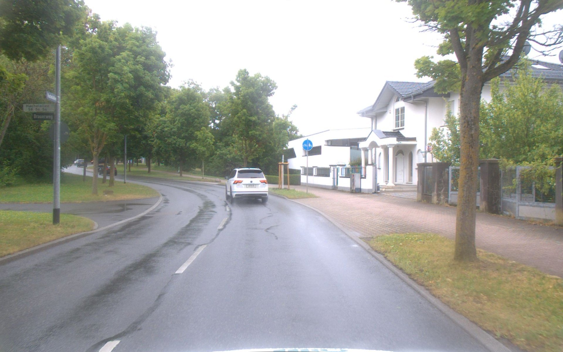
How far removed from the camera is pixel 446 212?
14.8 m

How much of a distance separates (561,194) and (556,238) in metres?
2.49

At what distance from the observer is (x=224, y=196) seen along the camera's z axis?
26.6 metres

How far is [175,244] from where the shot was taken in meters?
10.1

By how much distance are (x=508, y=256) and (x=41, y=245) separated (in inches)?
341

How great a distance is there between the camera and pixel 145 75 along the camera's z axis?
24270 mm

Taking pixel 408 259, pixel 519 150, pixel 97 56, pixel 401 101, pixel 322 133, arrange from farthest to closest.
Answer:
pixel 322 133 > pixel 401 101 > pixel 97 56 > pixel 519 150 > pixel 408 259

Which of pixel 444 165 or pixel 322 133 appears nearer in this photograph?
pixel 444 165

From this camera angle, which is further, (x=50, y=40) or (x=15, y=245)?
(x=50, y=40)

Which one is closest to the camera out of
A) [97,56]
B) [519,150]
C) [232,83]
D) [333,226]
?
[333,226]

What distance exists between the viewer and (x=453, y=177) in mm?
18838

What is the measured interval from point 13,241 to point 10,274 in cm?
260

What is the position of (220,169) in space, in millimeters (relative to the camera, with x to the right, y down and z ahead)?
(-10839, -620, 77673)

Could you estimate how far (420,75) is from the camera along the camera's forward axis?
8.79m

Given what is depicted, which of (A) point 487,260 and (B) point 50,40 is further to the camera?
(B) point 50,40

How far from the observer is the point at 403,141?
32691mm

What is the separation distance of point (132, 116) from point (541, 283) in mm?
23161

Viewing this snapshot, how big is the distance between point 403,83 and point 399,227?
25125mm

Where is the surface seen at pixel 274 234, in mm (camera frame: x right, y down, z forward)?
(-271, 1419, 11559)

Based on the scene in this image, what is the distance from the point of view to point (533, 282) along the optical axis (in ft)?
19.8

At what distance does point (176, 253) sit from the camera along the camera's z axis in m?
8.93

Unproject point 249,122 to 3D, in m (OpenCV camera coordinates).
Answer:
(-2.97, -3.97, 38.98)

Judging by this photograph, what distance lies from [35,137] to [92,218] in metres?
24.1
